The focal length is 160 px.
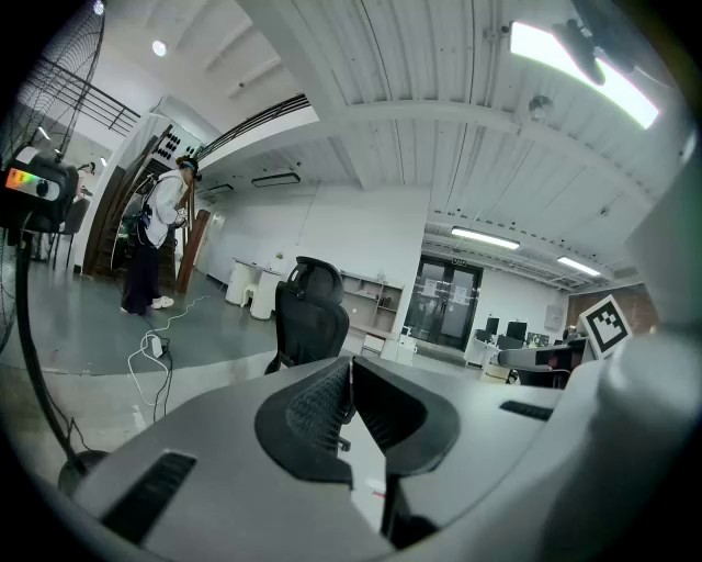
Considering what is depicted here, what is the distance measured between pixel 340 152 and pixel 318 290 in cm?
229.6

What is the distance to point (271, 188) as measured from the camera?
3.34 meters

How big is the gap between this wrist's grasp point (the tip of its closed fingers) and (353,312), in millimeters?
2111

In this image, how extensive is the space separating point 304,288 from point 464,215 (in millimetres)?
3172

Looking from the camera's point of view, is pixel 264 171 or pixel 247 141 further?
pixel 264 171

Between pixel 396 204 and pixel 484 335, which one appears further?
pixel 484 335

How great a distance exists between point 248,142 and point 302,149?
83.7 centimetres

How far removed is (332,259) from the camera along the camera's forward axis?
2.47 metres

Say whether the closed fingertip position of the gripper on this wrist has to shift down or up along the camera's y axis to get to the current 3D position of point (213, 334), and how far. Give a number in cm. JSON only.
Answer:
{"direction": "down", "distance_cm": 50.5}

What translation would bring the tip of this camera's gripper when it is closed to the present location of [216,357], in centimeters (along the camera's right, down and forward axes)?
(-105.8, 56.7, 91.4)

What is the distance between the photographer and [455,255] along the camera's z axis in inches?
144.08

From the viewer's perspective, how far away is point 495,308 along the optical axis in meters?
3.39

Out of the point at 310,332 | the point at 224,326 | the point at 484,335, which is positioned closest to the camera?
the point at 310,332

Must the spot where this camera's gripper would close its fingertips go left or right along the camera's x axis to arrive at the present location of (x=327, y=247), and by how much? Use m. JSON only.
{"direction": "left", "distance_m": 0.359}

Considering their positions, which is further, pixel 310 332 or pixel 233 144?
pixel 233 144

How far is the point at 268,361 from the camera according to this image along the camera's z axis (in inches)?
53.92

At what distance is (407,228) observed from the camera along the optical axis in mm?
2199

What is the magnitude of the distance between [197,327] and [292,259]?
1733 millimetres

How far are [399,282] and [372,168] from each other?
67.15 inches

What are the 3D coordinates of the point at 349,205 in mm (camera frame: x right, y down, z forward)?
(-10, -1188, 2561)

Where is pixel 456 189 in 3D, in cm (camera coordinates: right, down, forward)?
(158.9, -133.2, 203.6)

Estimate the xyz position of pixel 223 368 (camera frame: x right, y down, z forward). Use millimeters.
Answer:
(-939, 665, 962)

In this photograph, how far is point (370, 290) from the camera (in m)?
2.16

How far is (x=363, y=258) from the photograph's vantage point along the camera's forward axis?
91.23 inches

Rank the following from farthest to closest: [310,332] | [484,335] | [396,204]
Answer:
[484,335]
[396,204]
[310,332]

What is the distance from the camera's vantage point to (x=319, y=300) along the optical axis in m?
0.63

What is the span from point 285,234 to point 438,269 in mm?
3903
